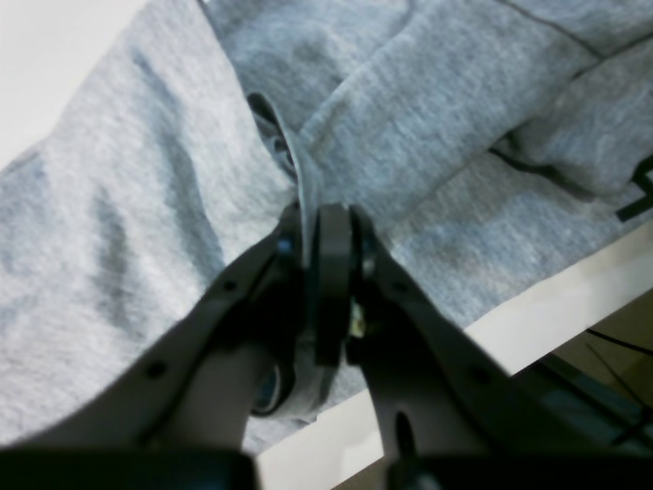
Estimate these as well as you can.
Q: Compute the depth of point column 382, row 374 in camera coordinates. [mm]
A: 91 millimetres
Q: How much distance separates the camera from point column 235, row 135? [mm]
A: 146 millimetres
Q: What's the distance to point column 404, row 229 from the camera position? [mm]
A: 171 millimetres
